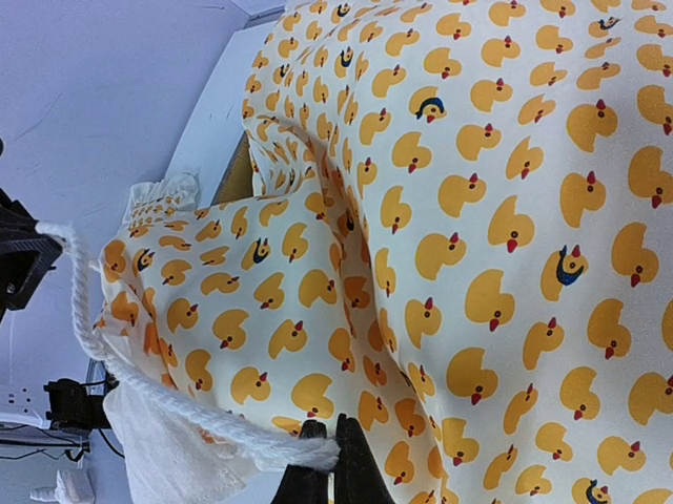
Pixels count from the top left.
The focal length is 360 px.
How far are point (361, 63) and point (59, 386) from each other? Answer in meters. 0.621
I'm wondering how far point (582, 290) is from point (47, 110). Answer in meters. 0.710
depth of point (59, 386)
Answer in meters. 0.447
what's the gap in depth from point (361, 63) to point (77, 204)
Answer in meters. 0.402
farther from camera: point (77, 109) or point (582, 290)? point (77, 109)
What distance separates point (635, 147) from the camera? Answer in meters. 0.073
What's the 3D distance point (77, 109) to point (635, 147)? Answer in meters. 0.709
Please verify whether the lens is less than 0.78 meters from point (47, 110). Yes.
